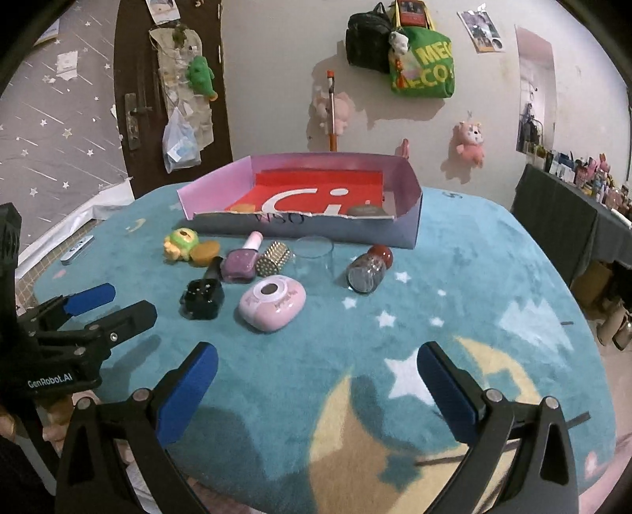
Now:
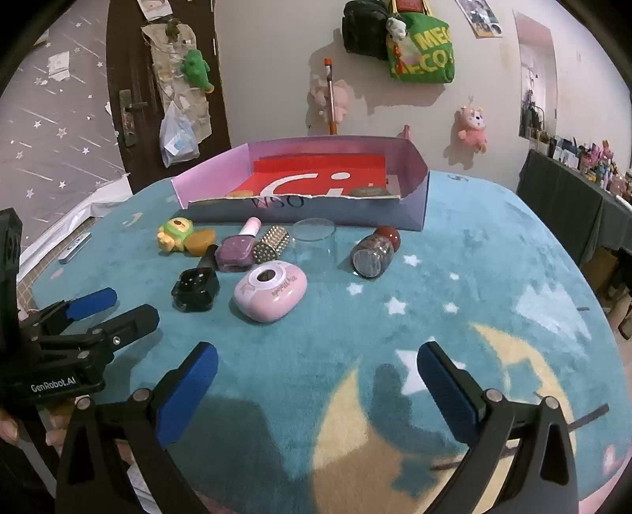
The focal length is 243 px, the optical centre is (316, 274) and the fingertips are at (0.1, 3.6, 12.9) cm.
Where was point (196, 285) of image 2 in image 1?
[203, 295]
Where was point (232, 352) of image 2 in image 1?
[236, 357]
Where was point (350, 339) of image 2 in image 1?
[344, 348]
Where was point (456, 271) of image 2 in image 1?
[444, 288]
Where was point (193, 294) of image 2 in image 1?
[200, 303]
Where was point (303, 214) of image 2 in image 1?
[303, 231]
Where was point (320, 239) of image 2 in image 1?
[319, 256]
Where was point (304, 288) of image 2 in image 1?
[303, 301]
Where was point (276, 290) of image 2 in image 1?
[278, 302]
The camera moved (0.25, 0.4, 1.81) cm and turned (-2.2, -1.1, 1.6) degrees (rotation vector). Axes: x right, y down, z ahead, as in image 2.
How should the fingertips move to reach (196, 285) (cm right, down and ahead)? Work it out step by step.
Same point in image 1: (203, 295)
Lens distortion: too large to triangulate
Depth by eye ≈ 17.3 cm
Right of the camera ≈ -9.4 cm
Down from the camera ≈ 0.9 cm
From the fingertips = (right, down, depth) - fingertips = (-9.4, 0.9, 17.3) - (0.1, 3.6, 12.9) = (-9.5, -2.7, 4.4) cm
Is that point where the fingertips would close? no
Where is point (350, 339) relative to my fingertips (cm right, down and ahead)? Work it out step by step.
Same point in image 1: (344, 348)
Lens distortion: small
Corrected for the turn = (344, 348) rotated by (2.2, 1.1, -1.6) degrees = (350, 337)
Parallax in y = 337 - 339 = -2 px, too small to triangulate
Depth by eye ≈ 14.9 cm
Right of the camera ≈ 2.2 cm
Down from the camera ≈ 4.1 cm
From the fingertips = (right, down, depth) - fingertips = (2.2, 4.1, 14.9) - (0.1, 3.6, 12.9) = (2.1, 0.5, 2.0) cm
Is that point where the fingertips would close? no
